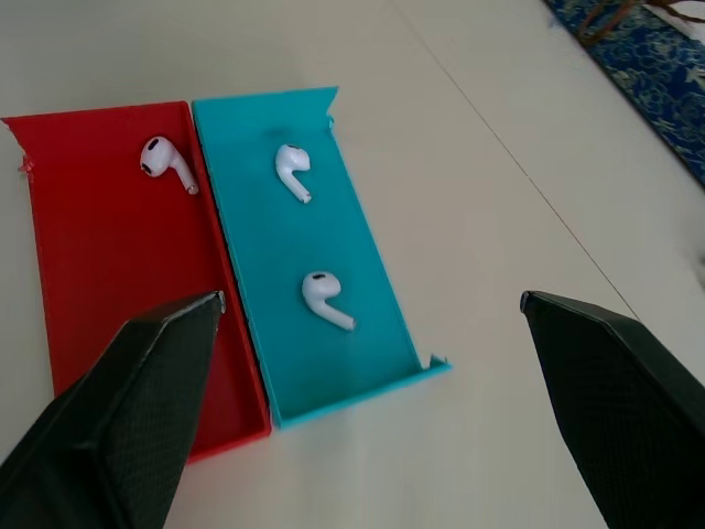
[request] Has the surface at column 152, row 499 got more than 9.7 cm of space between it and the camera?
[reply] no
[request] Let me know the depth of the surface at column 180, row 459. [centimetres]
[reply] 7.6 cm
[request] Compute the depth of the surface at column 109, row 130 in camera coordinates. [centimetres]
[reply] 20.7 cm
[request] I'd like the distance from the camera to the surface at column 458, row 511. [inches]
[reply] 7.8 in
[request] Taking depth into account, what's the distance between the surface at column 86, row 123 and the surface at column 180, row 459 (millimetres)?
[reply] 183 mm
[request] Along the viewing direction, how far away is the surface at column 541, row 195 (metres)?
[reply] 0.297 m
